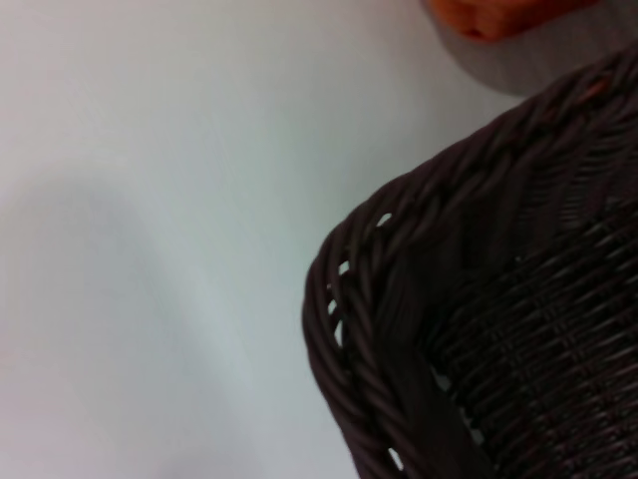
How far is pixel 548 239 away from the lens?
0.730ft

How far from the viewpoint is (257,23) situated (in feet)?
0.874

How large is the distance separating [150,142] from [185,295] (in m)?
0.069

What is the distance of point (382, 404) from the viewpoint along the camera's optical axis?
0.145m

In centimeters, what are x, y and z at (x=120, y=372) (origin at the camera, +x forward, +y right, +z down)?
(24.9, -8.4, 5.4)

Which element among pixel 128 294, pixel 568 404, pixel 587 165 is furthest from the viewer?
pixel 128 294

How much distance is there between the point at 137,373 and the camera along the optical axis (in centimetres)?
24.9

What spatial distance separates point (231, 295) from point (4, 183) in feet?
0.366

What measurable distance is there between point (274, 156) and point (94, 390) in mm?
122

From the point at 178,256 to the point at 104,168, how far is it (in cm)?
5.1

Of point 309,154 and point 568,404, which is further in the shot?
point 309,154

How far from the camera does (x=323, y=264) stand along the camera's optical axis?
159 millimetres

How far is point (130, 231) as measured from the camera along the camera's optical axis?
0.257 meters

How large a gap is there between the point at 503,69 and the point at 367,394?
168 mm

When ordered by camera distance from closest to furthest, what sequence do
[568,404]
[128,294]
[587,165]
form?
[587,165]
[568,404]
[128,294]

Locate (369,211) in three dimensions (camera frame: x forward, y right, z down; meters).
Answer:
(0.156, 0.011, -0.008)

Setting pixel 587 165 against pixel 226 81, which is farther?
pixel 226 81

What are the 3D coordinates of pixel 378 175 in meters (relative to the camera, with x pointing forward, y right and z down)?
(0.254, 0.022, -0.028)

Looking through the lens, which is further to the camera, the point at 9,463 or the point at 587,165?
the point at 9,463

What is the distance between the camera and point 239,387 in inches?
9.66

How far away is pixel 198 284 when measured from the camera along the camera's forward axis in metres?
0.252

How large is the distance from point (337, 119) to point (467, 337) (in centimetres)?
10.6

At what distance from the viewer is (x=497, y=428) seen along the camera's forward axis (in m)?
0.217
